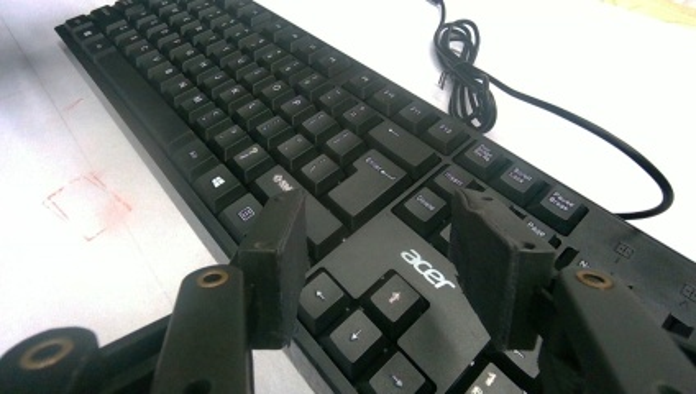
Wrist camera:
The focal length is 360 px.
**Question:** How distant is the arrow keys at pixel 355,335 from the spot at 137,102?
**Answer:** In the real scene, the spot at 137,102 and the arrow keys at pixel 355,335 are separated by 7.0 inches, point to point.

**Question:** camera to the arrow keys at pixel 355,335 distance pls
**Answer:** Looking through the camera, the arrow keys at pixel 355,335 are about 4.7 inches away.

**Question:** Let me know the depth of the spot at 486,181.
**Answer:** In camera coordinates, the spot at 486,181 has a depth of 6.2 inches.

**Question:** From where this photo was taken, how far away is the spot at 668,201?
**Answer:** Looking through the camera, the spot at 668,201 is about 5.3 inches away.

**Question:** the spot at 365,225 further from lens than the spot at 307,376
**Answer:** yes

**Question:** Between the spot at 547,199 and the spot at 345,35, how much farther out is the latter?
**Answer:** The offset in depth of the spot at 345,35 relative to the spot at 547,199 is 4.9 inches.

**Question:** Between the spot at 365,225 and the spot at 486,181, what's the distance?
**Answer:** The spot at 486,181 lies at a distance from the spot at 365,225 of about 2.3 inches.

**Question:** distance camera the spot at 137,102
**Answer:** The scene depth at the spot at 137,102 is 7.9 inches.

